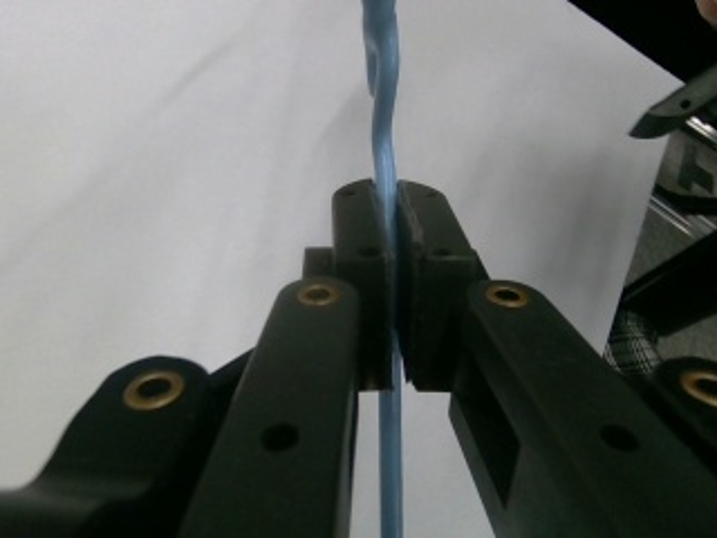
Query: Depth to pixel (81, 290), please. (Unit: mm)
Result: I'd say 239mm.
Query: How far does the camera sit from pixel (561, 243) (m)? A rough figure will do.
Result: Estimated at 0.35m.
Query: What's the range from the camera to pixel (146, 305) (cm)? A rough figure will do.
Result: Roughly 25cm from the viewpoint.
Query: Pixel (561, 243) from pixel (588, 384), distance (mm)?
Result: My estimate is 310mm.
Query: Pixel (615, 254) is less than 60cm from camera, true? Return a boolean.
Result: True
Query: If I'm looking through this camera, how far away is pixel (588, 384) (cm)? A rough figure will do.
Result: I'd estimate 6cm.
